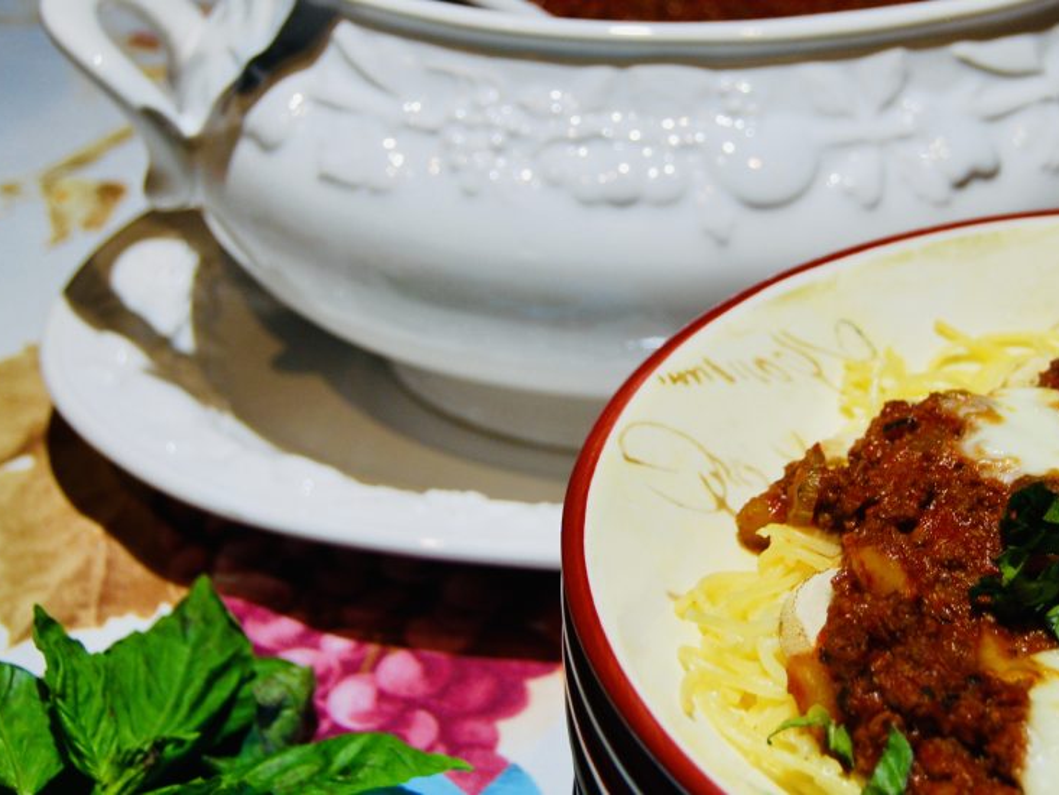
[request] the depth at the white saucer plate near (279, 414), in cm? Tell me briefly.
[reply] Estimated at 58.1 cm.
